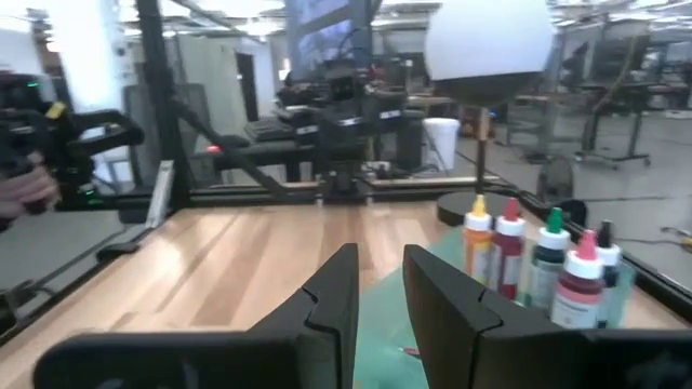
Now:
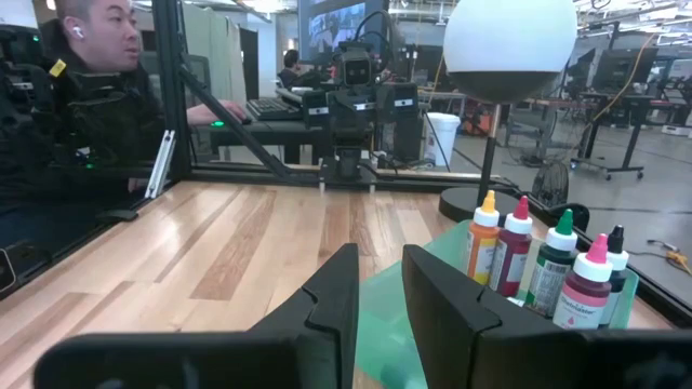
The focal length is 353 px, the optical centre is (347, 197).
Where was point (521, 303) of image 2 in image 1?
[521, 303]
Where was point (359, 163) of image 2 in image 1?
[354, 177]
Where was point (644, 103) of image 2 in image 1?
[644, 89]
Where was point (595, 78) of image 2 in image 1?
[591, 69]
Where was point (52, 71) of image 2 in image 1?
[48, 114]
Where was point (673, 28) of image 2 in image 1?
[665, 13]
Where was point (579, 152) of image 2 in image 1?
[582, 145]
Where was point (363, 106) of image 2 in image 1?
[352, 121]
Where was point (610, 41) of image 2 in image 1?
[602, 32]
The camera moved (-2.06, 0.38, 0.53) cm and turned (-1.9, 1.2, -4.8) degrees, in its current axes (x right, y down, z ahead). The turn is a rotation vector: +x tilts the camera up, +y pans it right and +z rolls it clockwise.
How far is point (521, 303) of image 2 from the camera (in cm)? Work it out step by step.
In image 1: (521, 303)
Lens distortion: small
Without the rotation = (521, 303) rotated by (1.9, -1.2, 4.8) degrees = (501, 303)
Parallax in x = 501 - 521 = -20 px
Pixels from centre = 501 - 347 = 154 px
Depth = (focal length * move right - pixels from centre * move ahead) / parallax = (353 * (-2.06) - 154 * 0.53) / (-20) = (-727.18 - 81.62) / (-20) = -808.8 / (-20) = 40.4 cm
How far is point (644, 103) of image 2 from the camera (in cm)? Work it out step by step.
In image 1: (644, 89)
Lens distortion: small
Without the rotation = (644, 89) rotated by (1.9, -1.2, 4.8) degrees = (643, 103)
Parallax in x = 643 - 644 = -1 px, too small to triangulate
Depth by eye: about 404.1 cm
